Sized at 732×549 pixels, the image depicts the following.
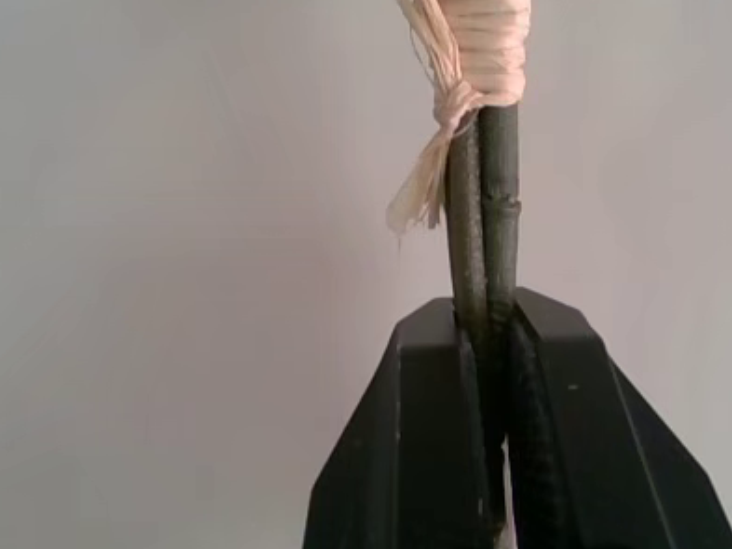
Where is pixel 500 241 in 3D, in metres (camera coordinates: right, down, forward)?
(0.016, -0.004, 0.086)

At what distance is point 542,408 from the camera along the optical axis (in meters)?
0.069

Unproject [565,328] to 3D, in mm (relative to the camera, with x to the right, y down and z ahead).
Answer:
(21, 6, 77)

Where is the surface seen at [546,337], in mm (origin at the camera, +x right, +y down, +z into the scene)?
(19, 7, 76)

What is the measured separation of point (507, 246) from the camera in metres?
0.086

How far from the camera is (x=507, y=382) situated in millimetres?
85

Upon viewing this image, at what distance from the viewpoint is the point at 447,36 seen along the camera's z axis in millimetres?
82

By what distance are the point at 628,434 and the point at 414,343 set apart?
0.92 inches

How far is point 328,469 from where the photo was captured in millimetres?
69

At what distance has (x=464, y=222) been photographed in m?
0.085

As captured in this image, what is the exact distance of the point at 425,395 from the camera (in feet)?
0.231

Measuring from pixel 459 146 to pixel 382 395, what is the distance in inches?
1.19

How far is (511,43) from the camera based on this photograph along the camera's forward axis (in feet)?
0.268

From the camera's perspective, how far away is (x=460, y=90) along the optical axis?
0.082 m
